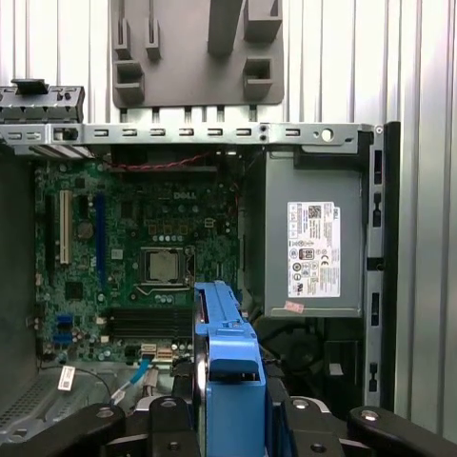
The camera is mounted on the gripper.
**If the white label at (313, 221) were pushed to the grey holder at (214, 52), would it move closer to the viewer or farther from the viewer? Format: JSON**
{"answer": "farther"}

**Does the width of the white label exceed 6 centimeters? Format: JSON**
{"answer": false}

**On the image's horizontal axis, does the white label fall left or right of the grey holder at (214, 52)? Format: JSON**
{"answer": "right"}

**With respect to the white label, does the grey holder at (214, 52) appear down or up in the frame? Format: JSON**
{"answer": "up"}

